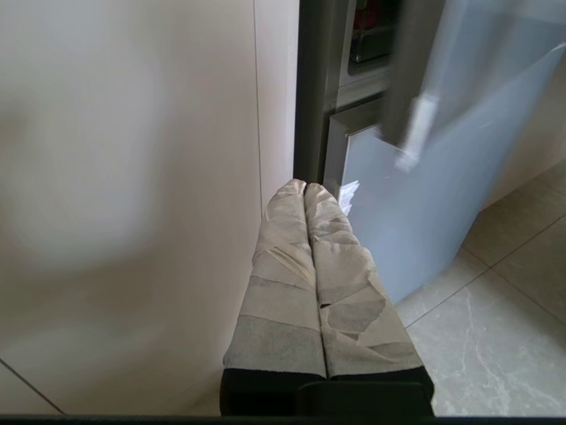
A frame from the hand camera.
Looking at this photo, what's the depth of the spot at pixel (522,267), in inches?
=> About 53.6 in from the camera.
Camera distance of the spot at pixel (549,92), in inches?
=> It's about 45.0 in away.
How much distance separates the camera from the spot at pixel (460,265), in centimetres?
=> It's 136.0 cm away.
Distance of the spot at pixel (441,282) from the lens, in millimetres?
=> 1315 mm from the camera.
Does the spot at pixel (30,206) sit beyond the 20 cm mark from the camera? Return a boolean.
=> True
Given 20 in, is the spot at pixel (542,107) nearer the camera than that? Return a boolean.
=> False
